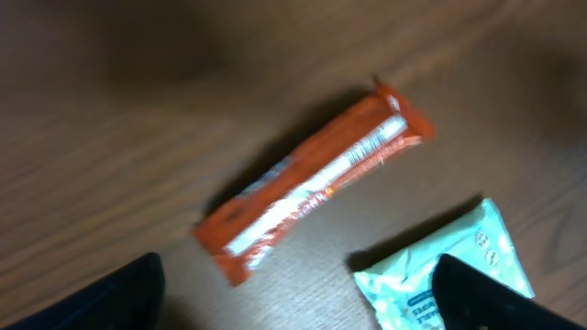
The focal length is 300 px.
the red snack packet near (380, 126) lateral side ... right
